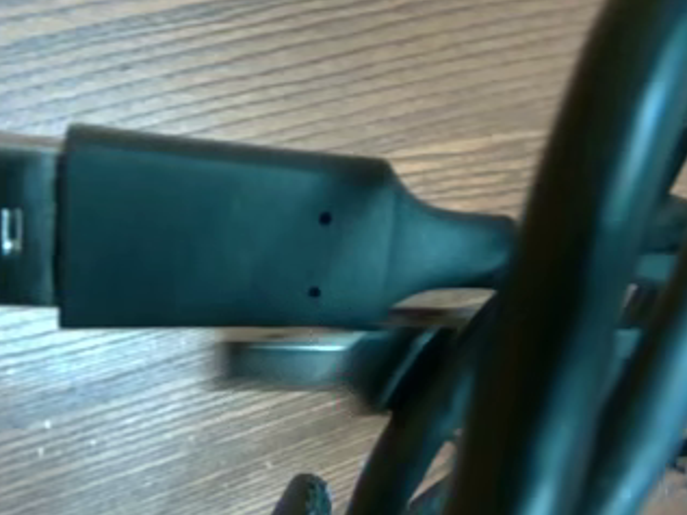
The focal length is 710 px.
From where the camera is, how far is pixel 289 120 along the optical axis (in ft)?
1.191

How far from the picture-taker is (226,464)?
12.45 inches

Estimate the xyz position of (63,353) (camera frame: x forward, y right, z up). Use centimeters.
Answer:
(29.3, -11.6, -4.0)

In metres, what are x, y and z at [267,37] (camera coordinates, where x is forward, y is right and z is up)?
(0.366, -0.039, 0.114)

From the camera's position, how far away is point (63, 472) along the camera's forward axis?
28.5 centimetres

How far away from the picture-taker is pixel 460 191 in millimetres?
407

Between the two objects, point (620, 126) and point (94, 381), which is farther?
point (94, 381)

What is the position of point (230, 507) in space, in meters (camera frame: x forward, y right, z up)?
(0.314, -0.050, -0.112)

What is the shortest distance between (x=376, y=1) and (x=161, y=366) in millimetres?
237

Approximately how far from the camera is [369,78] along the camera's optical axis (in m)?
0.391

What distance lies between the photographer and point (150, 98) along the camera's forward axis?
331 millimetres

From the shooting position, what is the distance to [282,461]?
0.329m

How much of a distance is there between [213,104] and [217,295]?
0.278 m

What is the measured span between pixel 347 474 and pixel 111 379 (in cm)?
12.2

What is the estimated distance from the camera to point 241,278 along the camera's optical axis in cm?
8.3

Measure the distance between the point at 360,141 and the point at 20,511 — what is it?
23.6cm

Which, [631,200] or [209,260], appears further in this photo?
[209,260]

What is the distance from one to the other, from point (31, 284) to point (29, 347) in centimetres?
23.1

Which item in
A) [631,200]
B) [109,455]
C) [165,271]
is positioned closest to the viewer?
[631,200]

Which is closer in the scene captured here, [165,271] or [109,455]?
[165,271]

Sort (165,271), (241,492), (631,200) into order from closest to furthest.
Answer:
1. (631,200)
2. (165,271)
3. (241,492)

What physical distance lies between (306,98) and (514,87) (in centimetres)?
14.7

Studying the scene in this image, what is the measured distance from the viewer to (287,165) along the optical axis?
0.281 ft
